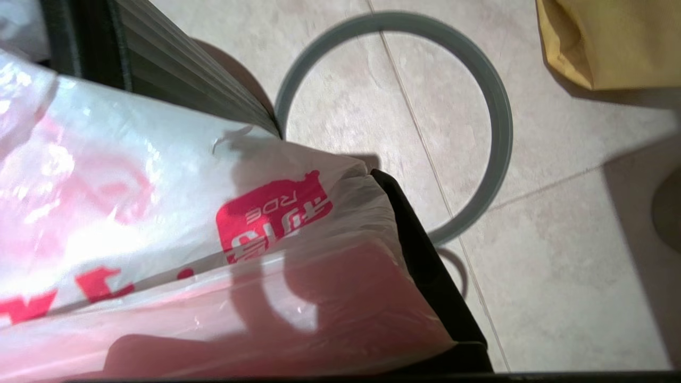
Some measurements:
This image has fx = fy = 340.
What's the z-distance of pixel (317, 121) from the camera?
[1] 29.9 inches
[2] 14.7 inches
2
29 inches — is pixel (478, 58) closer than that to the camera?
[1] No
[2] Yes
2
What's the depth to pixel (362, 119)?
[1] 9.5 inches
[2] 14.8 inches
2
What distance separates pixel (491, 290) from pixel (362, 119)?
[1] 4.7 inches
[2] 9.4 inches
2
Please report the distance between the lens and pixel (491, 290).
[1] 15.0 inches
[2] 7.4 inches
1
From where this photo was taken, how far away is pixel (508, 108)?
[1] 23.8 inches
[2] 14.7 inches
2
